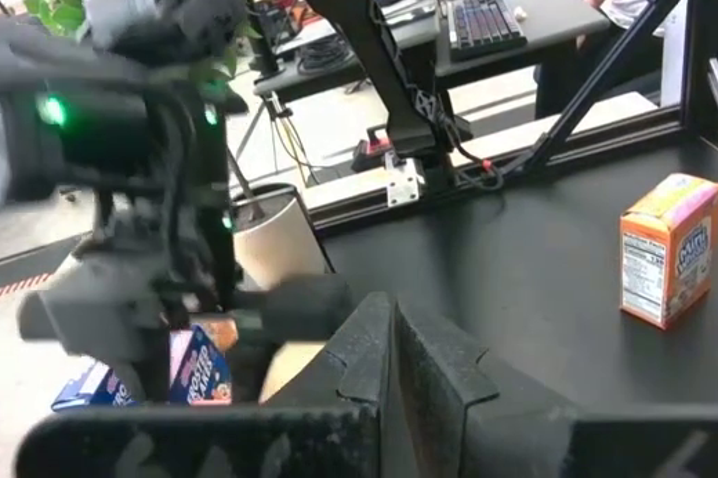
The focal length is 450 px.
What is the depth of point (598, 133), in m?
0.660
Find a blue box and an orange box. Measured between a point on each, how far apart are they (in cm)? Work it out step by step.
Blue box: at (198, 373), depth ≈ 37.1 cm
Orange box: at (670, 224), depth ≈ 34.7 cm
Offset across the image ≈ 39.7 cm
Depth offset = 37.1 - 34.7 = 2.4 cm
Straight-line distance = √(offset across the image² + depth offset²) = √(39.7² + 2.4²) = 39.8 cm
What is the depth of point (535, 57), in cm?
92.7
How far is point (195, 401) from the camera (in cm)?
35.6
